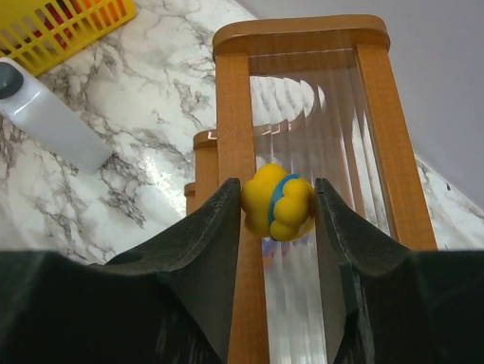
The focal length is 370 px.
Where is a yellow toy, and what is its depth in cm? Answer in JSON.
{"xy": [277, 200], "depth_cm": 13.5}
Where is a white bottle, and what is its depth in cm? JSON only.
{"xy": [16, 93], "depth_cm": 35.8}
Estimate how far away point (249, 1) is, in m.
0.612
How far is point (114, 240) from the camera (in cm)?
46.3
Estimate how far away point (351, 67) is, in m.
0.231
